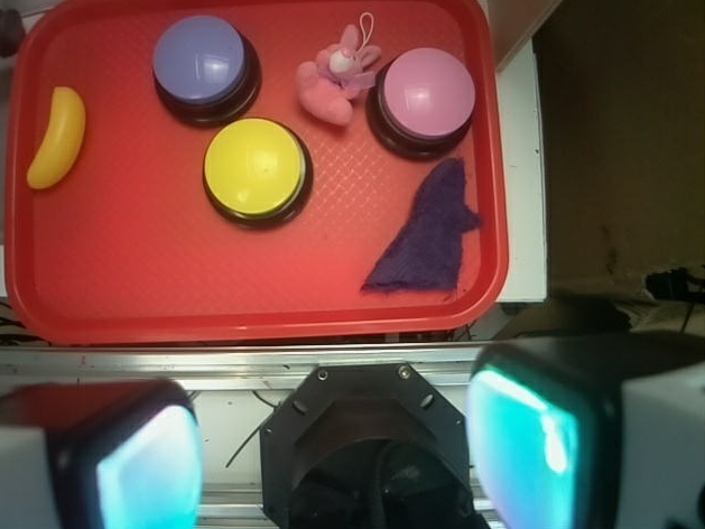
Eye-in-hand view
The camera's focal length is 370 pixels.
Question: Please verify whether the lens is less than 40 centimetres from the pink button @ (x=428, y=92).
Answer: Yes

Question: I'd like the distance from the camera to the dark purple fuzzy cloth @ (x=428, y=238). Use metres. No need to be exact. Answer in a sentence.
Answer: Measured from the camera, the dark purple fuzzy cloth @ (x=428, y=238) is 0.29 metres away.

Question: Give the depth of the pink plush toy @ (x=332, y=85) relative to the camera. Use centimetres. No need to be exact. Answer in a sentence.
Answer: The estimated depth of the pink plush toy @ (x=332, y=85) from the camera is 27 centimetres.

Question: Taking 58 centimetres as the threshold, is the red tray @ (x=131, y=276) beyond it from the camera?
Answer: No

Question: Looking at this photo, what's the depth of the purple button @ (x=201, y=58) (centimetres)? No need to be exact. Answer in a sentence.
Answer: The purple button @ (x=201, y=58) lies at roughly 26 centimetres from the camera.

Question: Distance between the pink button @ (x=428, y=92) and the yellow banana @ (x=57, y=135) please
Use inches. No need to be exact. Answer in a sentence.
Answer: Going straight from the pink button @ (x=428, y=92) to the yellow banana @ (x=57, y=135) covers 11 inches.

